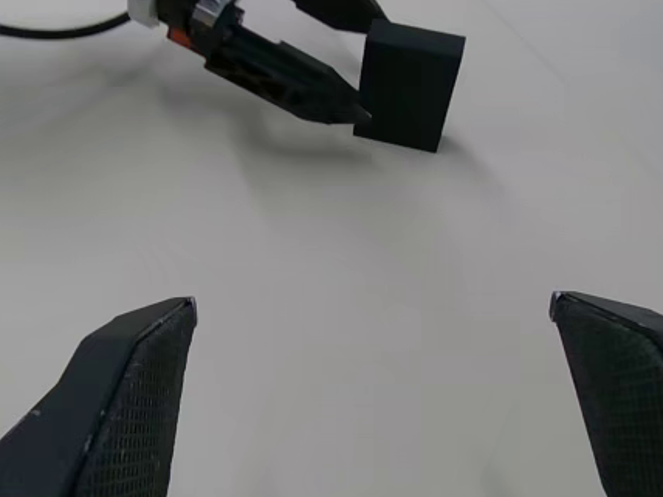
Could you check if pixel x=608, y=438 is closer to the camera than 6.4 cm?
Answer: No.
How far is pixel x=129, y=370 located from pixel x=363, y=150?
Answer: Roughly 0.242 m.
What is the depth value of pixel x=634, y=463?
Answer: Close to 0.078 m.
